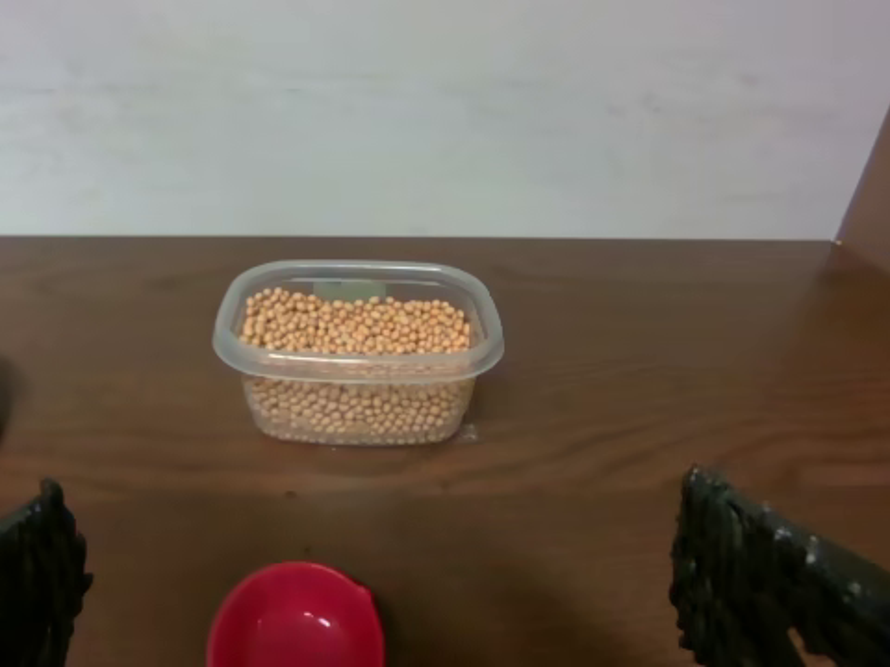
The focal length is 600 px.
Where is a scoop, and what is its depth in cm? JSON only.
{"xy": [293, 619], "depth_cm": 24.0}
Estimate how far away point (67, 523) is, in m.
0.09
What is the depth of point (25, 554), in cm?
8.2
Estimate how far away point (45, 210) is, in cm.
57.1
